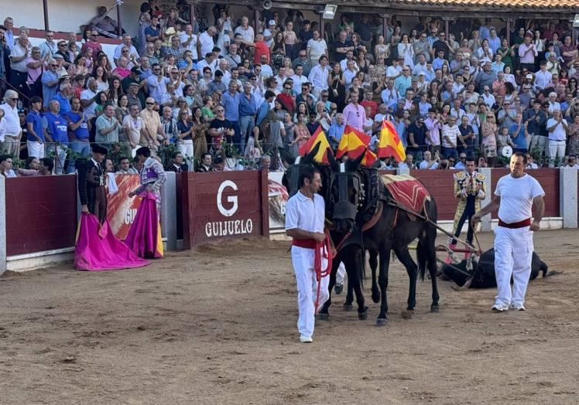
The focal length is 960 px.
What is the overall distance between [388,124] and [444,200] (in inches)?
404

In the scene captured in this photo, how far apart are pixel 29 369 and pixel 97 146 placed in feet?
22.2

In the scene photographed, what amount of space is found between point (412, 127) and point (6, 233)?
383 inches

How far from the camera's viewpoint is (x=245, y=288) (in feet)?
38.0

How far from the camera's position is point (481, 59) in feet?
80.0

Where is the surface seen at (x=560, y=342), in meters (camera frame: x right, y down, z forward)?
(2.29, 1.19, 8.12)

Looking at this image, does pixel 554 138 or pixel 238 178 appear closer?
pixel 238 178

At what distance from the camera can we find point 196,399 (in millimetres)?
6309

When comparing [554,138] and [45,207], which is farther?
[554,138]

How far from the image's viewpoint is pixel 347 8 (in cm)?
2511

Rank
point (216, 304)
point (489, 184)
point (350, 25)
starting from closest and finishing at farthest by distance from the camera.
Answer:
point (216, 304) → point (489, 184) → point (350, 25)

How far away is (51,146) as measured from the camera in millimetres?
14203

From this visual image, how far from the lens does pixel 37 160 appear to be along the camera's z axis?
1368 cm

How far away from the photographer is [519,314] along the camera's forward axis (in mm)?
9555

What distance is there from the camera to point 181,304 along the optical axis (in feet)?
34.1

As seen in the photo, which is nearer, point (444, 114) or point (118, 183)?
point (118, 183)

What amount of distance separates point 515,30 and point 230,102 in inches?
525

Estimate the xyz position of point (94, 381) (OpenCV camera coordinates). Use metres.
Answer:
(-1.38, 1.27, 6.81)

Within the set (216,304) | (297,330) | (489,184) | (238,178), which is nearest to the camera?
(297,330)

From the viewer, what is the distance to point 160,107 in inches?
659

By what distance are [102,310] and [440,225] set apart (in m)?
11.2

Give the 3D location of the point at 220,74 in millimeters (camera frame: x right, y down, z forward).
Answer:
(-1282, -2398, 17984)

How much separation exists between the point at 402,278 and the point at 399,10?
1491 centimetres
